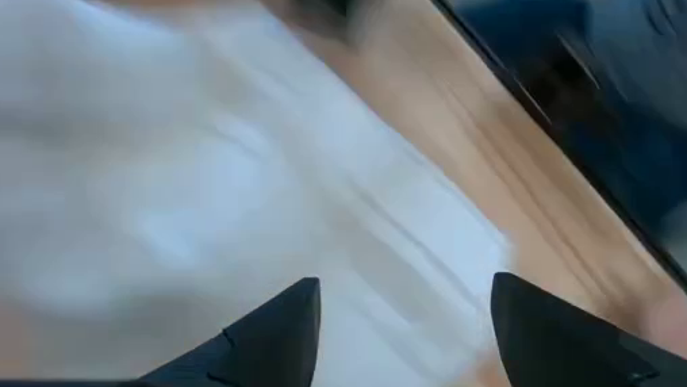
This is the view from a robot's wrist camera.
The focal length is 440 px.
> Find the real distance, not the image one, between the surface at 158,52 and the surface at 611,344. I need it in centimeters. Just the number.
23.6
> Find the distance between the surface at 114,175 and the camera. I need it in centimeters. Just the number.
19.3
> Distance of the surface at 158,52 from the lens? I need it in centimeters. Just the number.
23.3
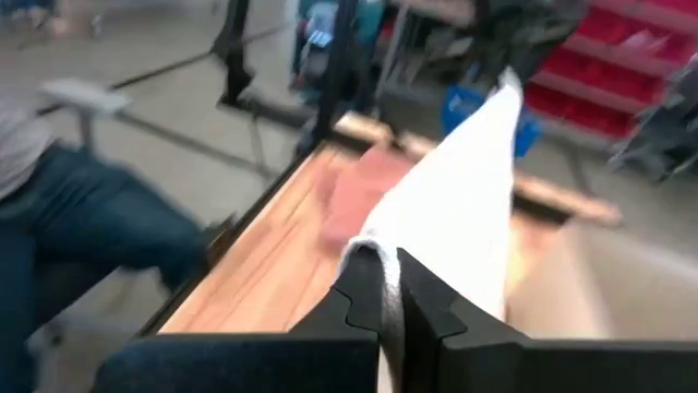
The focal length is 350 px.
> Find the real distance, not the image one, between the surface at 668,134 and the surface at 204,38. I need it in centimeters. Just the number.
437.7
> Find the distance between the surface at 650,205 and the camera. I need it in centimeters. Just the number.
280.9
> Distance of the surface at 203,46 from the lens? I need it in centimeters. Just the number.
343.4
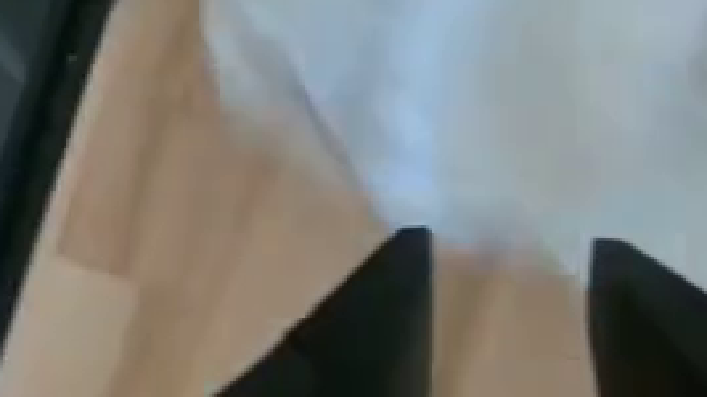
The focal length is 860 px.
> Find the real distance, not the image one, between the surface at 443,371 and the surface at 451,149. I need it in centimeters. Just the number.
6.7
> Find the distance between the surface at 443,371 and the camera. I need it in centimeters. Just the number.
26.1
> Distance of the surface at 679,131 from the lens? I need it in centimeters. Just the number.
24.9
